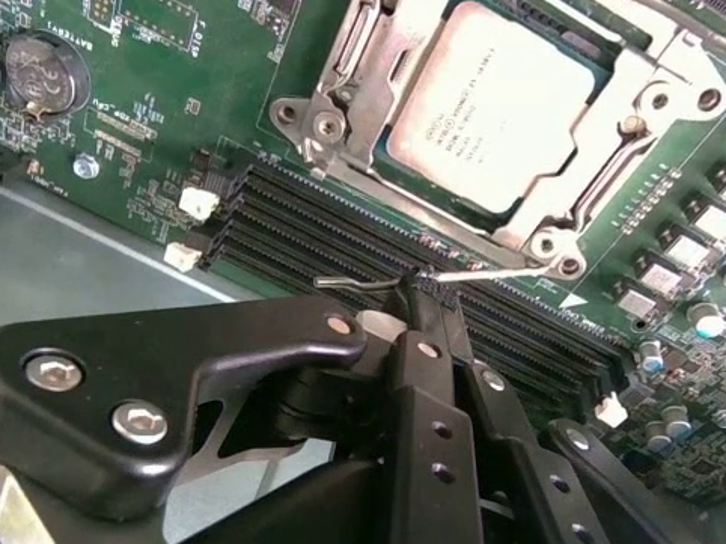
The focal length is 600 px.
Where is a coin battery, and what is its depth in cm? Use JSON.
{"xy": [41, 74], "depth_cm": 16.5}
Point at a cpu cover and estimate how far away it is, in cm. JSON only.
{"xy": [347, 77], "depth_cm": 15.2}
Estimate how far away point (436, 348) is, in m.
0.130
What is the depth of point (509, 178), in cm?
15.9
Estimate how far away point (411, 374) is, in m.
0.114
